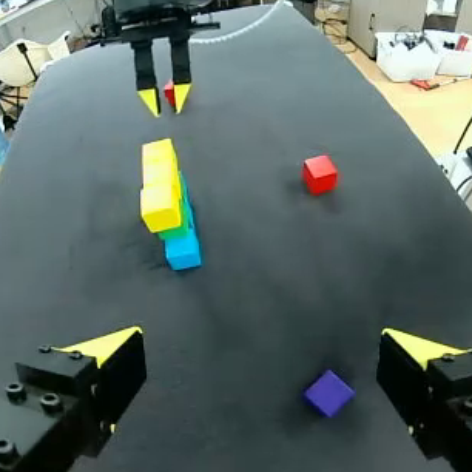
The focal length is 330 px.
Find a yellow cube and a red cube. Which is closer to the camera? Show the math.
Yellow cube: pixel (158, 199), depth ≈ 27.8 cm
Red cube: pixel (318, 168), depth ≈ 36.8 cm
Depths: 27.8 < 36.8
Closer to the camera: yellow cube
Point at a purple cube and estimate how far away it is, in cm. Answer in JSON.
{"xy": [329, 394], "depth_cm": 23.4}
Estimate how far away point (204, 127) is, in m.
0.46
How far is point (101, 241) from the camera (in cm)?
36.0
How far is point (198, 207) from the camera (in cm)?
38.1
